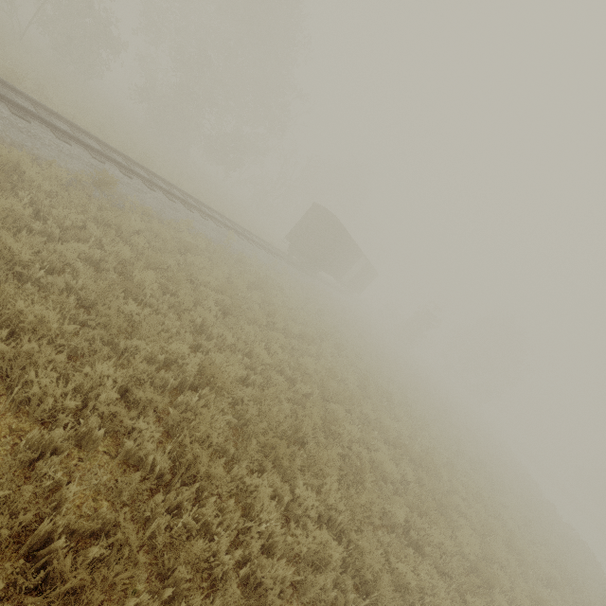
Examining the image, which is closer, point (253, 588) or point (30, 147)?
point (253, 588)

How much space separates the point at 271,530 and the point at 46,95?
60.2ft

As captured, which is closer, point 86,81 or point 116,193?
point 116,193

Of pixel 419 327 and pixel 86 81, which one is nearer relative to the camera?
pixel 86 81

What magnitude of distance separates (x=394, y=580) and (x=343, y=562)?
1.01m

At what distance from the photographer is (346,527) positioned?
16.6 feet

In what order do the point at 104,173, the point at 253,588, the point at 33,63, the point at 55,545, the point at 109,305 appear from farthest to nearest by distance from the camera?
the point at 33,63
the point at 104,173
the point at 109,305
the point at 253,588
the point at 55,545

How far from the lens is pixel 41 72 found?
48.8 feet

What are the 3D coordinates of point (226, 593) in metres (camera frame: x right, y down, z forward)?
(-0.77, 2.94, 3.07)

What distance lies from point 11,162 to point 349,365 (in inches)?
470

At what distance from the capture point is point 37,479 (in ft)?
9.48

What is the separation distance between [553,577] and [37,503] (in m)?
14.7

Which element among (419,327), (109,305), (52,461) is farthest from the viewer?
(419,327)

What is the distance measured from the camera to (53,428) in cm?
301

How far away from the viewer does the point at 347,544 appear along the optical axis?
5.08 metres

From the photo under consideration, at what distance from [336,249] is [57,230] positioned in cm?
2061

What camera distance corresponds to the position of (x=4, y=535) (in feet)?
7.19

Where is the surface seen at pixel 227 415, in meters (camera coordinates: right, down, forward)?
(-1.31, 1.95, 5.27)

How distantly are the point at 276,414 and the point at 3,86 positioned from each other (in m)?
11.7

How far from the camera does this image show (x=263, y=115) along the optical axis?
30016mm

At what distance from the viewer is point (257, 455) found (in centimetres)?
461
